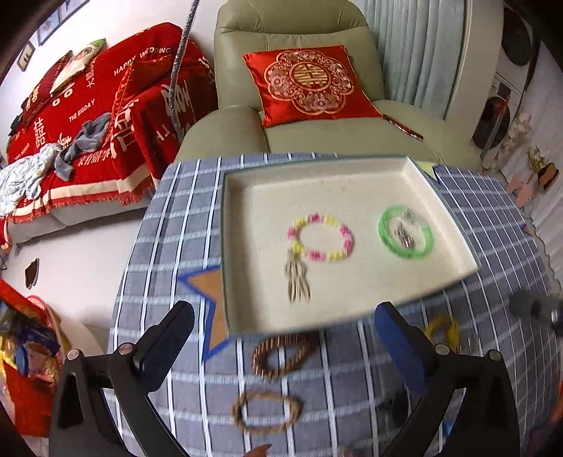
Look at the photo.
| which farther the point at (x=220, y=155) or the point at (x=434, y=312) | The point at (x=220, y=155) |
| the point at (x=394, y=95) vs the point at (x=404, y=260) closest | The point at (x=404, y=260) |
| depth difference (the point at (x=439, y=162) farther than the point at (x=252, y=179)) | 189 mm |
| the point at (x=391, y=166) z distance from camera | 305 mm |
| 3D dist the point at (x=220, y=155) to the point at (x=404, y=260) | 415 mm |
